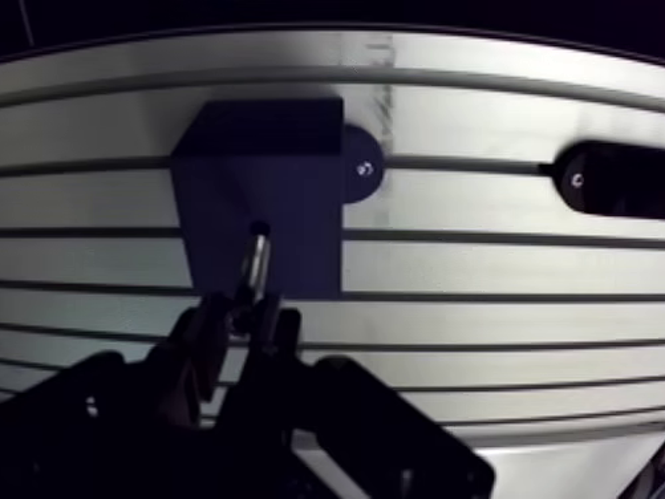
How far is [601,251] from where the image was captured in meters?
0.311

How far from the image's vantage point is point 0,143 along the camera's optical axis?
276mm

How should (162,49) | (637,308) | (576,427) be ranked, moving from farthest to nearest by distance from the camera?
(576,427), (637,308), (162,49)

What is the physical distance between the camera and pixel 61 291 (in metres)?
0.351

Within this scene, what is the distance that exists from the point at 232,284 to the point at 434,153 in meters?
0.130

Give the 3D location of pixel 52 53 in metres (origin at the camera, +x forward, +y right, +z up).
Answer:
(0.245, -0.161, 0.114)

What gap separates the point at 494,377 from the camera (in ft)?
1.272

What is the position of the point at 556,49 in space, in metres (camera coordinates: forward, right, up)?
(0.236, 0.118, 0.107)

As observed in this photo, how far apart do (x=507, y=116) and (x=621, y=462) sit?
0.426 metres

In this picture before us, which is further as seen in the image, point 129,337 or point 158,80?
point 129,337

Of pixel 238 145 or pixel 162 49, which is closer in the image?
pixel 238 145

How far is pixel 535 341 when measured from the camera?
0.362 metres

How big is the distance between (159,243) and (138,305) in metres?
0.064

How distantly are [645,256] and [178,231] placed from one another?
32.2 cm

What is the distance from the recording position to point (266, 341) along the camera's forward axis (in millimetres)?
144

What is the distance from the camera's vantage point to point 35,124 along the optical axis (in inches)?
10.58

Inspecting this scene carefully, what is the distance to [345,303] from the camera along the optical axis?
0.345 m
